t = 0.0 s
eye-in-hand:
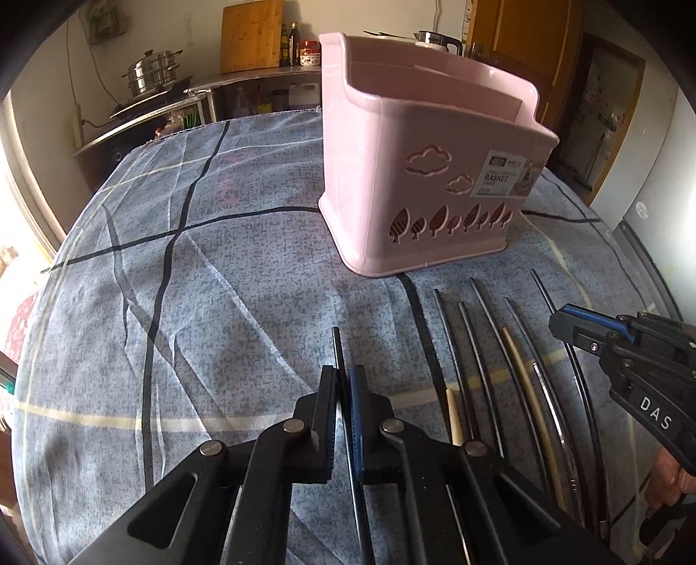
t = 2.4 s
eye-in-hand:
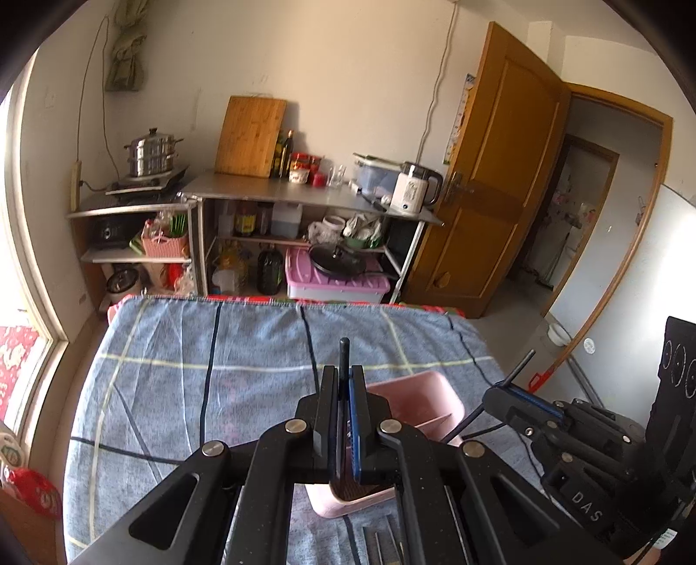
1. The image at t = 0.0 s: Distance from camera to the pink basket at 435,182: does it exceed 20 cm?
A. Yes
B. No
B. No
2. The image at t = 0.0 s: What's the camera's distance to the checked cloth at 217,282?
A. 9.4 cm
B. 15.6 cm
B. 15.6 cm
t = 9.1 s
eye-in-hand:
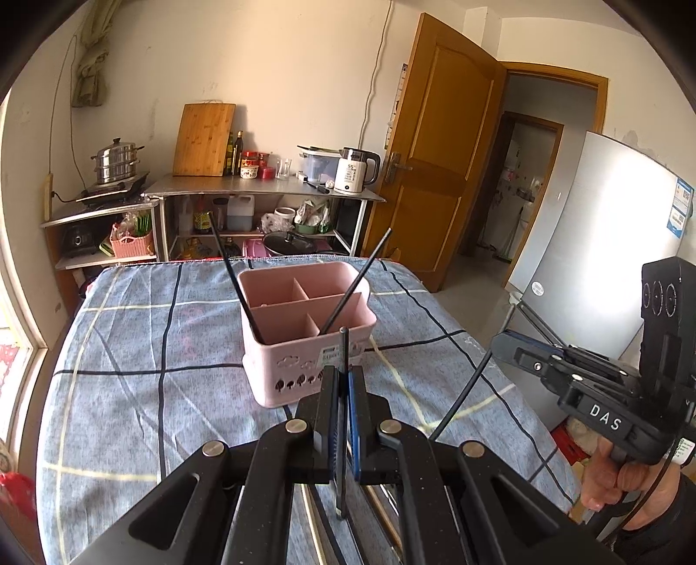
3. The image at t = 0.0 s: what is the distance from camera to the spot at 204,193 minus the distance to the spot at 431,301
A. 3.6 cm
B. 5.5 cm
B. 5.5 cm
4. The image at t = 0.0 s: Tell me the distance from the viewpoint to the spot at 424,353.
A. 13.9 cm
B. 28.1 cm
A. 13.9 cm
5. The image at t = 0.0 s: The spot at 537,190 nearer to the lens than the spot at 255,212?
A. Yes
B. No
B. No
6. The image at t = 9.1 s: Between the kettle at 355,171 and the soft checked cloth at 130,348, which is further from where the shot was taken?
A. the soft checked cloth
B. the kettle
B. the kettle
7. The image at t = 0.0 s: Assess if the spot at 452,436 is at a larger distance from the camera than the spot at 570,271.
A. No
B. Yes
A. No
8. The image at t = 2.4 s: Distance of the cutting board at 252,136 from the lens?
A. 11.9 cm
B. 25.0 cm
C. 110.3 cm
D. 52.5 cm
C. 110.3 cm
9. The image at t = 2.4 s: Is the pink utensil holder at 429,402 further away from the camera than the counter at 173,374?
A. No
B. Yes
A. No
